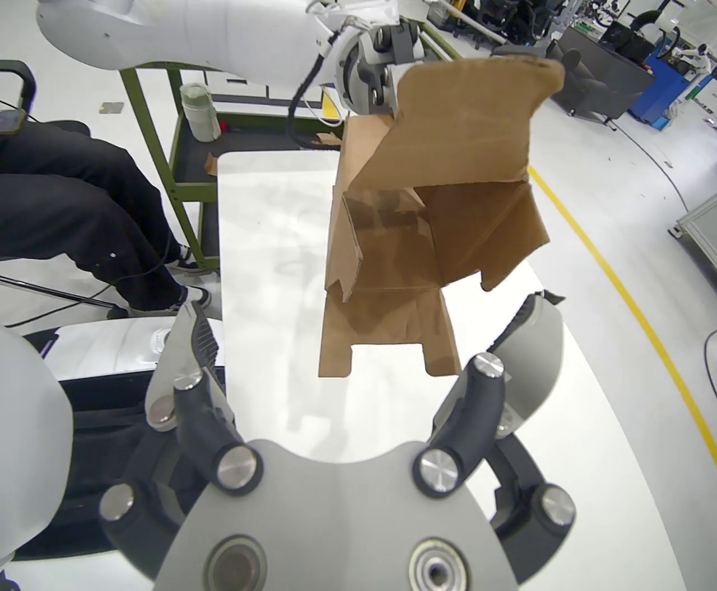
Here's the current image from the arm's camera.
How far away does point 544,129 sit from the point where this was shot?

Approximately 2.576 meters.

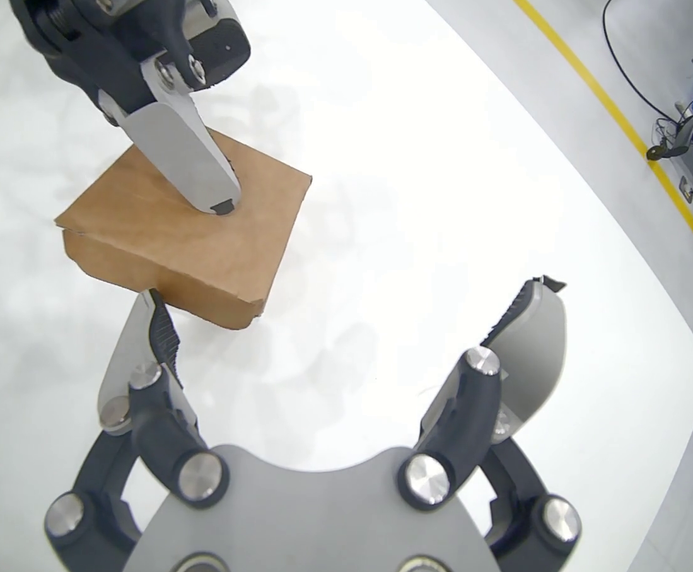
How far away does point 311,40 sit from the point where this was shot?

Approximately 0.250 meters.

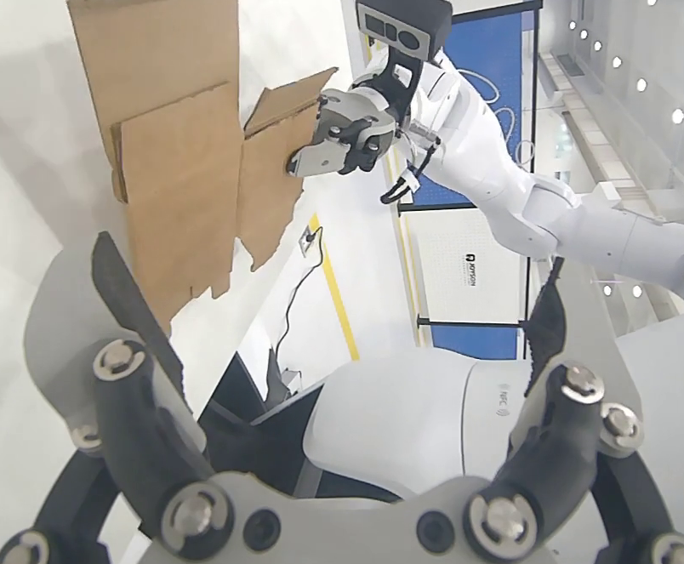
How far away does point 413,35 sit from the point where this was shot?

Approximately 0.276 meters.

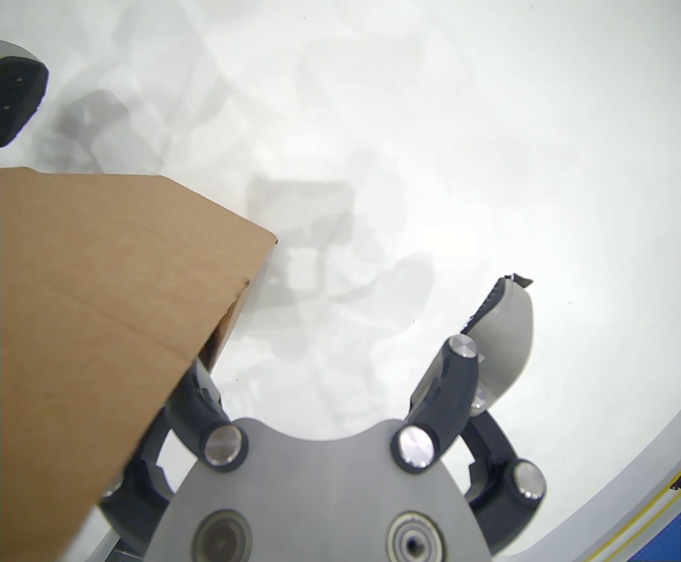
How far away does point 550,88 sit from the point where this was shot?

Approximately 0.141 meters.

